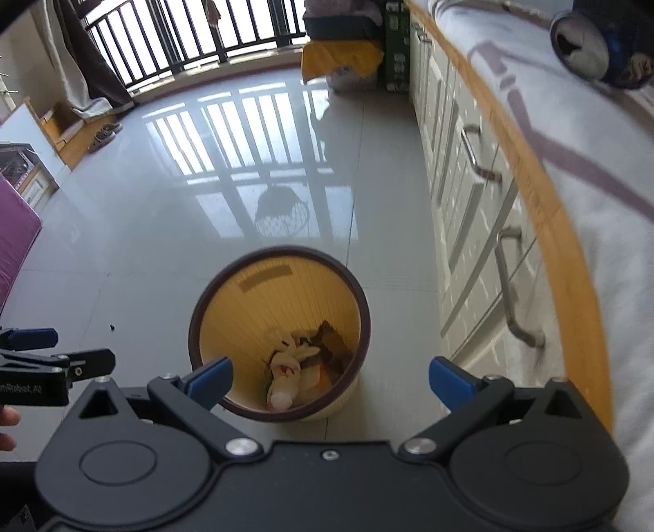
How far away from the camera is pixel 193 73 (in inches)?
60.83

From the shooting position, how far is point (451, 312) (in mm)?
459

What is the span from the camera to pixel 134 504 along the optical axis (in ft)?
0.108

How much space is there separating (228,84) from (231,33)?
38.9 centimetres

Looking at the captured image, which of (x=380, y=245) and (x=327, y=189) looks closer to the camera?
(x=380, y=245)

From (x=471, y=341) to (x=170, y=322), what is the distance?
2.263ft

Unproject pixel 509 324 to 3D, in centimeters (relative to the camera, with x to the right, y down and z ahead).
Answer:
(12.0, 2.7, 18.4)

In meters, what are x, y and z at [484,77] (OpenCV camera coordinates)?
(0.111, -0.152, 0.166)

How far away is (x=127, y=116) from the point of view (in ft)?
5.360

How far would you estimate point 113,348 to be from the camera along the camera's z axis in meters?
0.676

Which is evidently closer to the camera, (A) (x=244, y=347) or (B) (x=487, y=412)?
(B) (x=487, y=412)

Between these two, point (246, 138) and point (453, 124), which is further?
point (246, 138)

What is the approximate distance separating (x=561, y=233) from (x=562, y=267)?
0.60 inches

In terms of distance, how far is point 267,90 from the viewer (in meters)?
1.352

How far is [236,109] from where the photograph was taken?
126.7 centimetres

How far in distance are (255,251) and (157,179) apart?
94.4cm

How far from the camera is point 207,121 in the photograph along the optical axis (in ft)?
4.099
